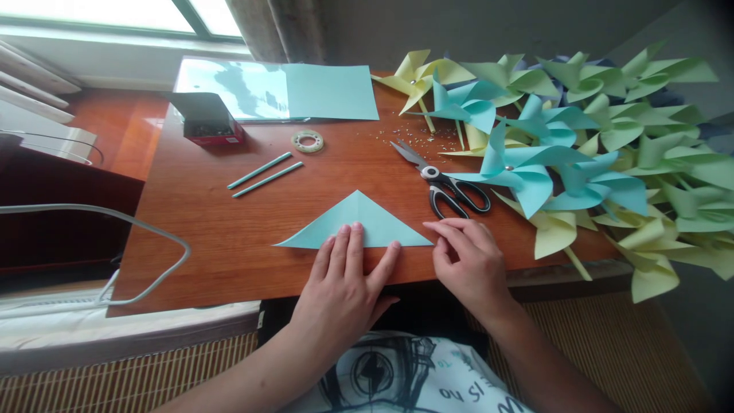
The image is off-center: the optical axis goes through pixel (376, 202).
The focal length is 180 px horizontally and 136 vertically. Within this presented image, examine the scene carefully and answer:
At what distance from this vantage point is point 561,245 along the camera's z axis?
25.0 cm

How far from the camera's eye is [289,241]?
0.207 meters

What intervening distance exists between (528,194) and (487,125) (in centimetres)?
15.7

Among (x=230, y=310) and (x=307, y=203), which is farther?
(x=230, y=310)

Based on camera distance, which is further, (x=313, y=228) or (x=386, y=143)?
(x=386, y=143)

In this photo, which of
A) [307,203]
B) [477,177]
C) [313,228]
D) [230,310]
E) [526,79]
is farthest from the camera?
[230,310]

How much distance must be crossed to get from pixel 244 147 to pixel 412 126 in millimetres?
262

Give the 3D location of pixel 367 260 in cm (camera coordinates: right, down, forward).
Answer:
(-1.1, 9.6, 22.8)

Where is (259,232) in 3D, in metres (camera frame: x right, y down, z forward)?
(-0.145, 0.047, 0.225)

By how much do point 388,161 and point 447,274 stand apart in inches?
8.53

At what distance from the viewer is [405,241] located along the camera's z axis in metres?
0.245

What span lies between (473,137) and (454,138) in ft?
0.096

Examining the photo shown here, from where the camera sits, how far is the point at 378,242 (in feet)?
0.788

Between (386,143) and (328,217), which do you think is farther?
(386,143)

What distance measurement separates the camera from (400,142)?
28.8cm

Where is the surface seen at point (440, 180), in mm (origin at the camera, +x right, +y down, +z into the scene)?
(97, -45, 275)

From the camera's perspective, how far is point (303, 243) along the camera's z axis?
215 millimetres

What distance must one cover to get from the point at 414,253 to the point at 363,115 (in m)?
0.297

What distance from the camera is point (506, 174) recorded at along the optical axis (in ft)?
0.860

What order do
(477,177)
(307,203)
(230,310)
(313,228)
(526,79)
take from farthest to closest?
(230,310) → (526,79) → (477,177) → (307,203) → (313,228)

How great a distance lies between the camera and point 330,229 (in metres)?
0.234

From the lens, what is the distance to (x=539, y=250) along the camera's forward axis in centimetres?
25.9

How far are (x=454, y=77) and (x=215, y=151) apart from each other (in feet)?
1.324
